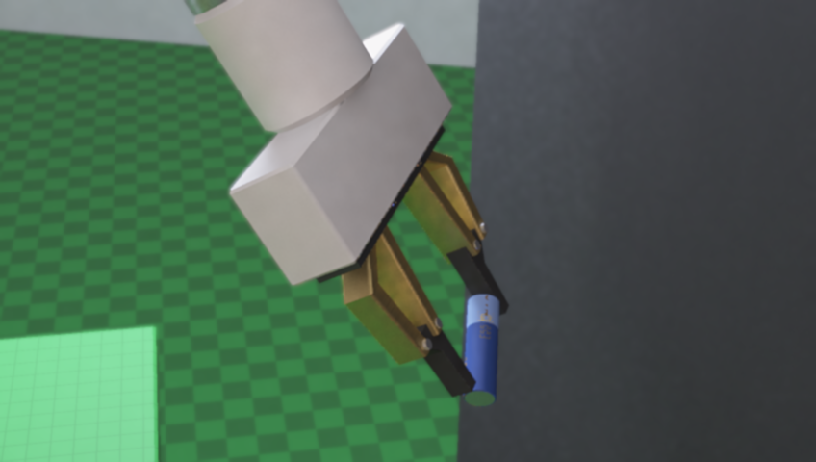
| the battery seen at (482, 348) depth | 566 millimetres |
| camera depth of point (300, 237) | 486 millimetres |
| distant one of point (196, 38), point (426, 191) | point (196, 38) |
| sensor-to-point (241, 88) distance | 515 millimetres |
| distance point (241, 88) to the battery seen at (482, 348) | 154 millimetres |
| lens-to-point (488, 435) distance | 885 millimetres |
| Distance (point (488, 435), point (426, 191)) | 357 millimetres |
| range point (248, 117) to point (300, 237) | 2501 millimetres |
